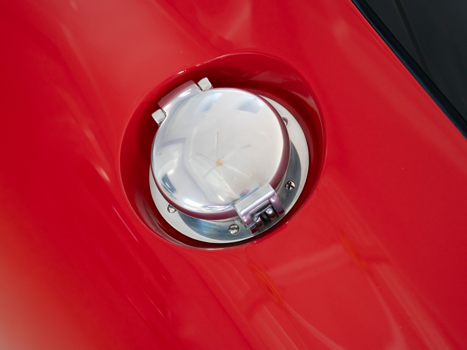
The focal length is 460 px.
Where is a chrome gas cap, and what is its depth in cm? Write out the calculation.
Location: (224, 162)
Opposite edges: (184, 83), (257, 233)
Apparent size = √((257 - 184)² + (233 - 83)²) = 167 px
Actual size ≈ 12.3 cm
Depth = focal length × actual size / apparent size = 460 × 12.3 / 167 = 33.9 cm
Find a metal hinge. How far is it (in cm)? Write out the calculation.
Location: (259, 207)
Opposite edges: (241, 219), (277, 194)
Apparent size = √((277 - 241)² + (219 - 194)²) = 44 px
Actual size ≈ 3.0 cm
Depth = focal length × actual size / apparent size = 460 × 3.0 / 44 = 31.4 cm
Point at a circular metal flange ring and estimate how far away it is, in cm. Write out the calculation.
Location: (224, 224)
Opposite edges: (183, 233), (308, 152)
Apparent size = √((308 - 183)² + (233 - 152)²) = 149 px
Actual size ≈ 11.9 cm
Depth = focal length × actual size / apparent size = 460 × 11.9 / 149 = 36.7 cm
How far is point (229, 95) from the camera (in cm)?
35.6
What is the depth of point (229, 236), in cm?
36.5
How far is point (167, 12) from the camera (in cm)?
38.0
